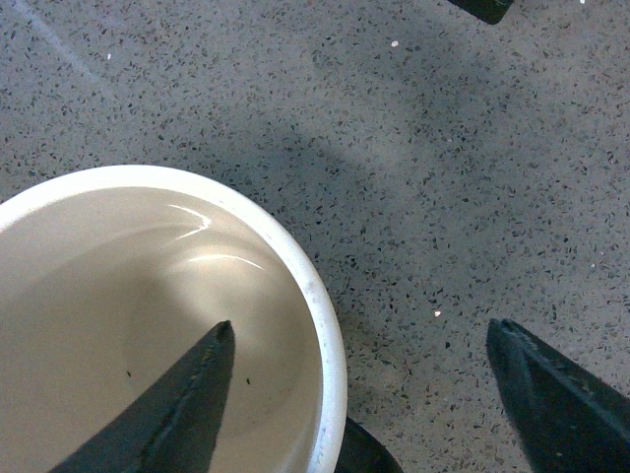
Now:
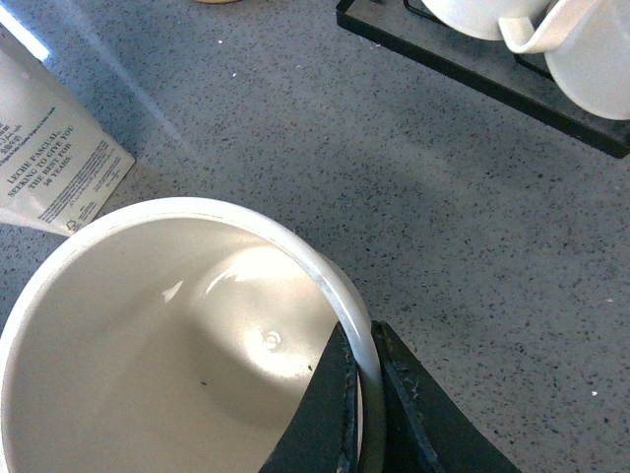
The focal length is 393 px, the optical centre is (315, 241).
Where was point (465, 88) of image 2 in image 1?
out of view
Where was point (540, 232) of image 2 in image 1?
[385, 116]
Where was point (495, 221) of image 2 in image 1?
[330, 102]
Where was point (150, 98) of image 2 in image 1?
out of view
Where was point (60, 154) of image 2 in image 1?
out of view
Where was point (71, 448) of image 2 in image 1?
out of view
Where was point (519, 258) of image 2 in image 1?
[356, 149]
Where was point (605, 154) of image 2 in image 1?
[470, 22]
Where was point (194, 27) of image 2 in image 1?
out of view
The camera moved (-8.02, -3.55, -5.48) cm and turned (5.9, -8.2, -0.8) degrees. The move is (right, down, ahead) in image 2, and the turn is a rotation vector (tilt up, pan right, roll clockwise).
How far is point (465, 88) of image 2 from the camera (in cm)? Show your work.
In image 1: out of view, so can't triangulate
Estimated depth ≈ 28.4 cm
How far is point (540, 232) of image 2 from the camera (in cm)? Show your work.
In image 1: (385, 116)
Lens distortion: small
With the camera's turn undone = (385, 116) rotated by (-5.9, 8.2, 0.8) degrees = (444, 157)
Shift in x = 444 - 540 = -96 px
Pixels from centre = 444 - 315 = 129 px
Depth = (focal length · move right - pixels from centre · move ahead) / shift = (393 · (-8.02) - 129 · (-5.48)) / (-96) = (-3151.86 - (-706.92)) / (-96) = -2444.94 / (-96) = 25.5 cm
